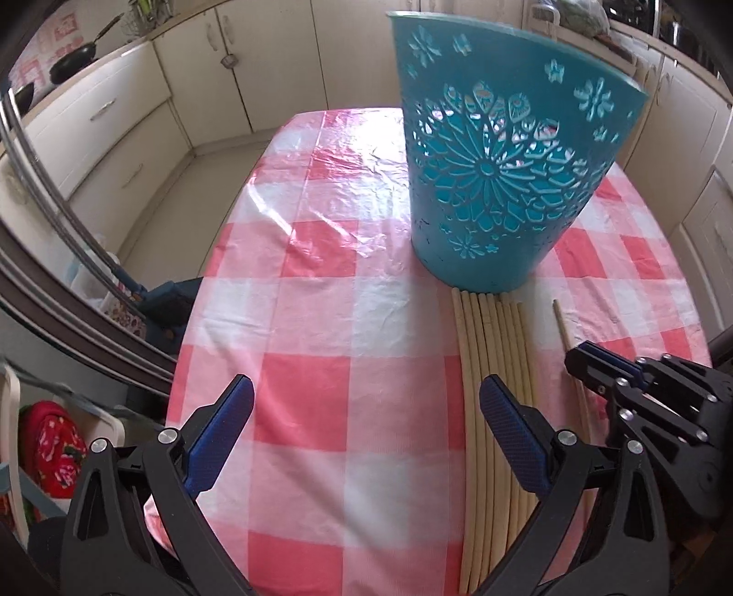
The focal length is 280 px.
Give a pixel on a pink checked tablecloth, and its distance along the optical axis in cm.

(x=320, y=322), 18 centimeters

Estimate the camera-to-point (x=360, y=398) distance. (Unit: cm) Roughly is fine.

around 15 centimeters

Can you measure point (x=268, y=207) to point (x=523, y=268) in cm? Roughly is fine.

around 21 centimeters

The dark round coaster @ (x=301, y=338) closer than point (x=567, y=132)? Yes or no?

dark round coaster not visible

